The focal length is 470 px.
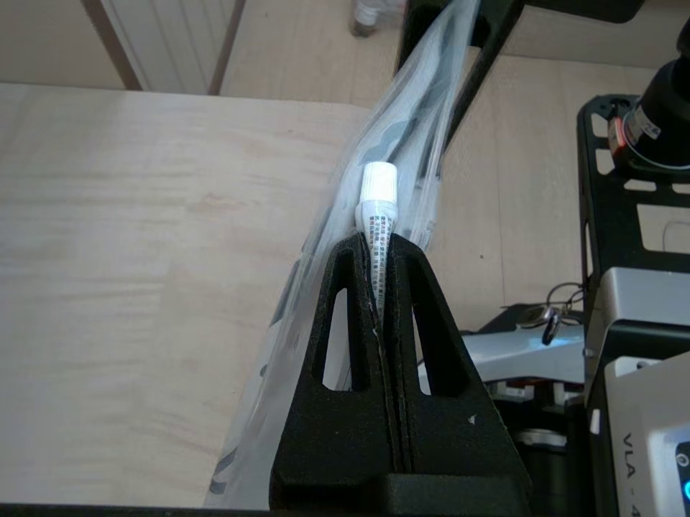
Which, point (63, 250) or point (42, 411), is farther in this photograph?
point (63, 250)

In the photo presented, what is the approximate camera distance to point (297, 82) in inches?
52.95

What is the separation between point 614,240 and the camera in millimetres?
457

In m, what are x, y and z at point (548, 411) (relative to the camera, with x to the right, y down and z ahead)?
(0.353, 0.265, 0.810)

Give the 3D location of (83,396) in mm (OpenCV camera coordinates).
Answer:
(-132, 70, 230)

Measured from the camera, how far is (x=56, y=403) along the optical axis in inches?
9.00

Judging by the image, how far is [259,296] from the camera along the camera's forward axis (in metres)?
0.256

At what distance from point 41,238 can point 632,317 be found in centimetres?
46.6

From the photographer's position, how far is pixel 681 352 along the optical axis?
41.3cm

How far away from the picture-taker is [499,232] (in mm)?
1134

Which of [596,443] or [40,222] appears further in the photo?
[596,443]

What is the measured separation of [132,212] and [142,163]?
36 mm

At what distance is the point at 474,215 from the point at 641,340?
2.472 feet

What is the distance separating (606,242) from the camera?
1.501 ft

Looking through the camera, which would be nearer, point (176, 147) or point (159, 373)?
point (159, 373)

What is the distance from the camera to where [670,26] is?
1.276m

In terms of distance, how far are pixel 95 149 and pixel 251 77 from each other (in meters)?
1.146

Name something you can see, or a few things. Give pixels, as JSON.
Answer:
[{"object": "printed bag", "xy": [408, 114]}]
